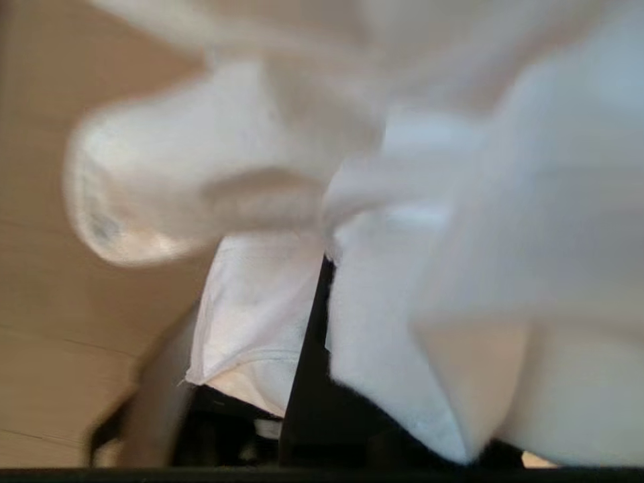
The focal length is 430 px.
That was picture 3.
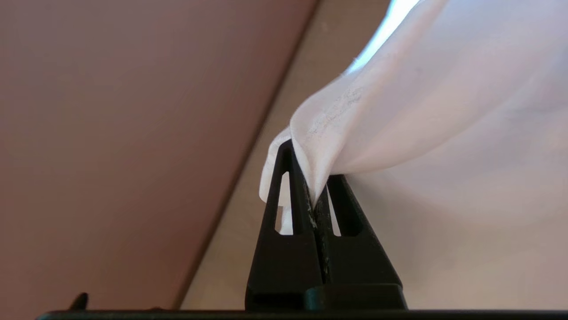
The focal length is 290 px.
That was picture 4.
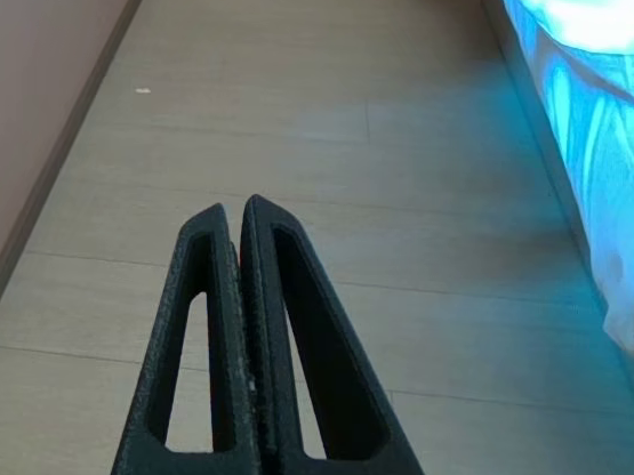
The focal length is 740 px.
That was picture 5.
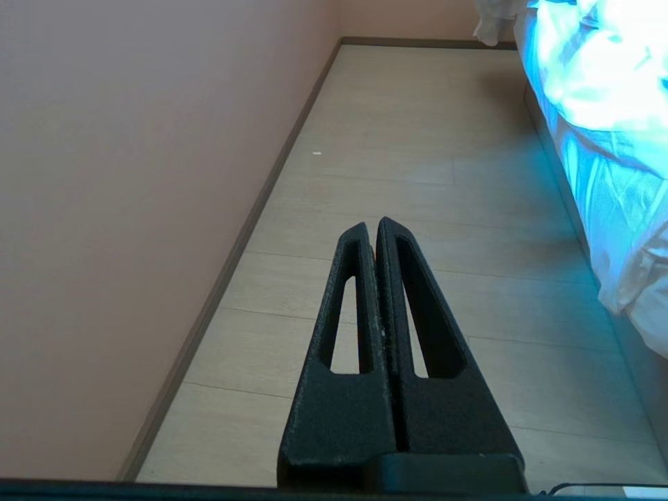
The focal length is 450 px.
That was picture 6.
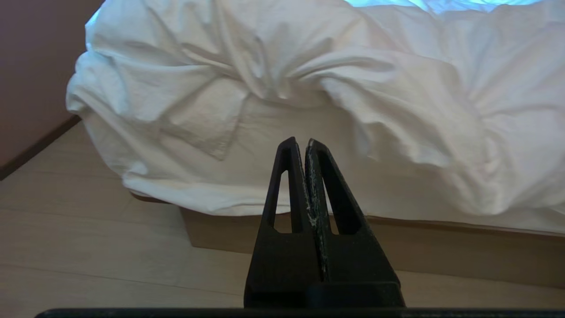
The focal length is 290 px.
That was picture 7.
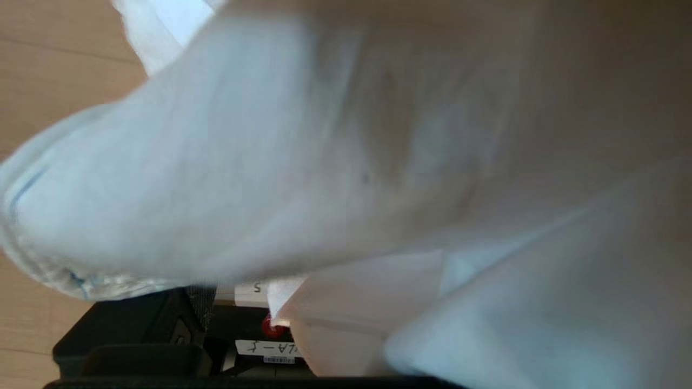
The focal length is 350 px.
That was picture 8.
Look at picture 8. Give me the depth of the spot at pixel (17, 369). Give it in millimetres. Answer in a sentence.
From where the picture was taken, the spot at pixel (17, 369) is about 745 mm away.
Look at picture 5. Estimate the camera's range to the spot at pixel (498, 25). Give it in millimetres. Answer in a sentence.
From where the picture was taken, the spot at pixel (498, 25) is about 1911 mm away.
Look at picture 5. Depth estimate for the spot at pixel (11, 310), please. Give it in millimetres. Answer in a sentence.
The spot at pixel (11, 310) lies at roughly 1025 mm from the camera.
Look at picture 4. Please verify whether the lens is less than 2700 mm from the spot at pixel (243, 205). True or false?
True.
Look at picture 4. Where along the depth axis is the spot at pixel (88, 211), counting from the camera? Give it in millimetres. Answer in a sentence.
The range from the camera to the spot at pixel (88, 211) is 849 mm.
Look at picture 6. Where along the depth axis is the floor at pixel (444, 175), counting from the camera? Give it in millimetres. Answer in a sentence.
Measured from the camera, the floor at pixel (444, 175) is 1476 mm away.
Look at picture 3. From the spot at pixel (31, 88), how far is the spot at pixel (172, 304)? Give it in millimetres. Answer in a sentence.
Measured in 3D, the distance from the spot at pixel (31, 88) to the spot at pixel (172, 304) is 520 mm.
